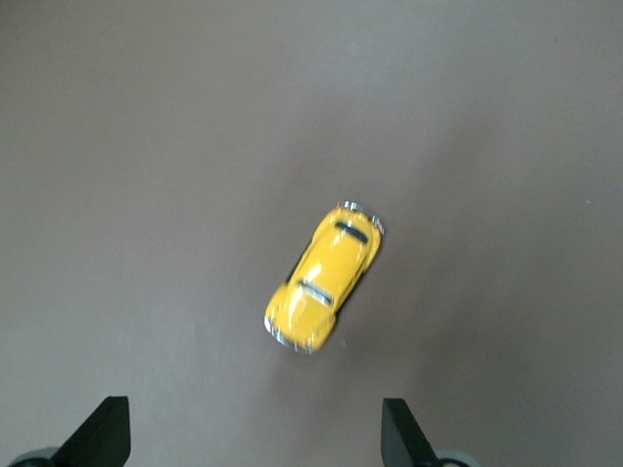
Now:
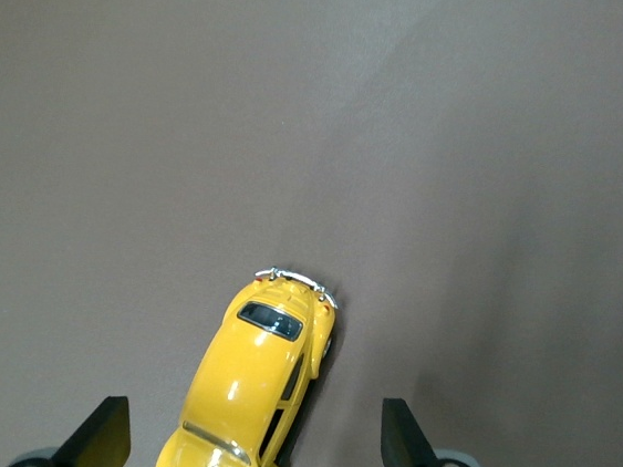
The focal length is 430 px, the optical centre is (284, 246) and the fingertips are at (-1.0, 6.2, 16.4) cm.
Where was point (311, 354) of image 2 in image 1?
[368, 257]
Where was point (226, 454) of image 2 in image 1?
[316, 298]
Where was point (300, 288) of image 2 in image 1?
[364, 218]
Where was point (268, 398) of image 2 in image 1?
[348, 273]
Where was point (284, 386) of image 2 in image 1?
[356, 270]
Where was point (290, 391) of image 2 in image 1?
[356, 274]
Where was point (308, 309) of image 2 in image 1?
[369, 230]
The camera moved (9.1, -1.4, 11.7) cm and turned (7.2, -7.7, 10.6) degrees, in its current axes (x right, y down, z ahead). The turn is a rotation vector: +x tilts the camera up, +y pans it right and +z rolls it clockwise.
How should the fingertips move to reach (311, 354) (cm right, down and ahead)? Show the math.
Match in image 1: (368, 257)
Lens distortion: small
With the camera's turn undone = (368, 257) rotated by (-7.2, 7.7, -10.6) degrees = (437, 291)
Shift in x = 437 - 311 = 126 px
Pixels from centre = 437 - 284 = 153 px
Depth = (focal length * move right - pixels from centre * move ahead) / shift = (430 * 9.1 - 153 * 11.7) / 126 = (3913 - 1790.1) / 126 = 2122.9 / 126 = 16.8 cm
Right of the camera = (x - centre x) * depth / focal length = (311 - 284) * 16.8 / 430 = 1.1 cm
Down from the camera = (y - centre y) * depth / focal length = (354 - 246) * 16.8 / 430 = 4.2 cm
Offset = (right, down, depth) - fingertips = (1.1, 4.2, 16.8) - (-1.0, 6.2, 16.4) = (2.1, -2.0, 0.4) cm
Would the fingertips close on that exact spot? no
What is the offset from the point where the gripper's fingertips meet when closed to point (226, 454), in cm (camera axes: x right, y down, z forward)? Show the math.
Match in image 1: (316, 298)
Lens distortion: small
With the camera's turn undone = (316, 298) rotated by (-7.2, 7.7, -10.6) degrees = (391, 343)
Shift in x = 391 - 226 = 165 px
Pixels from centre = 391 - 284 = 107 px
Depth = (focal length * move right - pixels from centre * move ahead) / shift = (430 * 9.1 - 107 * 11.7) / 165 = (3913 - 1251.9) / 165 = 2661.1 / 165 = 16.1 cm
Right of the camera = (x - centre x) * depth / focal length = (226 - 284) * 16.1 / 430 = -2.2 cm
Down from the camera = (y - centre y) * depth / focal length = (454 - 246) * 16.1 / 430 = 7.8 cm
Offset = (right, down, depth) - fingertips = (-2.2, 7.8, 16.1) - (-1.0, 6.2, 16.4) = (-1.2, 1.6, -0.3) cm
Would the fingertips close on that exact spot? maybe
